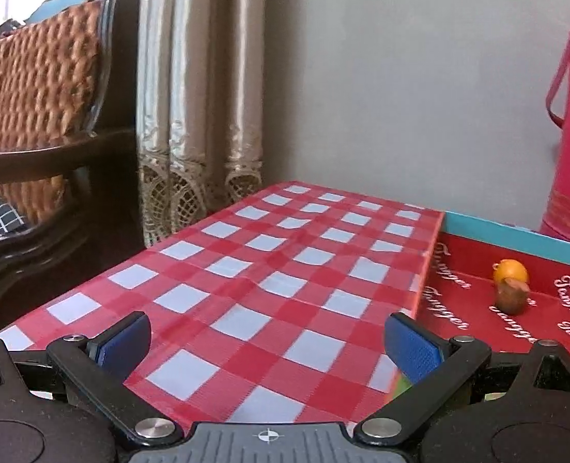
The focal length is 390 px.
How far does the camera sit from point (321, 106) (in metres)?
0.61

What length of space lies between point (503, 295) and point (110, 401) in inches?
11.96

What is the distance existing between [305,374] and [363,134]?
45.6cm

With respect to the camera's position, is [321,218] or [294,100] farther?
[294,100]

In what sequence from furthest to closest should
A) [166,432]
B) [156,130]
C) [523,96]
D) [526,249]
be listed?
1. [156,130]
2. [523,96]
3. [526,249]
4. [166,432]

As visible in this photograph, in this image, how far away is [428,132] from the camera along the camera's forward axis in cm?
54.5

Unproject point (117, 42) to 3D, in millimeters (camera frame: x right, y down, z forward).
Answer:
(-303, -343, 594)

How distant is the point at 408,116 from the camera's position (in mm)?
552

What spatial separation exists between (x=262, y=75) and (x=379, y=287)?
463mm

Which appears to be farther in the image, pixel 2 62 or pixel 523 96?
pixel 2 62

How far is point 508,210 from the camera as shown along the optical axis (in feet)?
1.70

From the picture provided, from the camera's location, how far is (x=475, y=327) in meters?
0.27

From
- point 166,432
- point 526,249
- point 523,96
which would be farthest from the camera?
point 523,96

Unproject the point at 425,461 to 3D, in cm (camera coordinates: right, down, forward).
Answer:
(2.3, 3.7, 5.2)

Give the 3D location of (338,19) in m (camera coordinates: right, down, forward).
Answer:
(0.088, -0.339, 0.549)

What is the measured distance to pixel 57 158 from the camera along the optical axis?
1.682 ft

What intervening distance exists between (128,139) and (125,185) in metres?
0.09

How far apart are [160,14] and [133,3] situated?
14.0cm

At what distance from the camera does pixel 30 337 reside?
0.707ft

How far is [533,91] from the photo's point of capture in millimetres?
451

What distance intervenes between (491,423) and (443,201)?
554 mm

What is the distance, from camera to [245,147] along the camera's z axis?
609 mm
